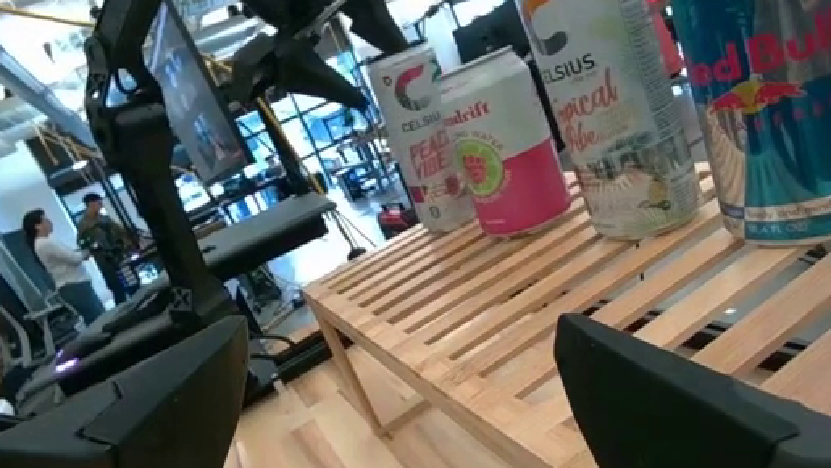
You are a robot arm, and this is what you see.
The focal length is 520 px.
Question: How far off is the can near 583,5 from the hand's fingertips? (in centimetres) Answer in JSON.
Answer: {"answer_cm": 21}

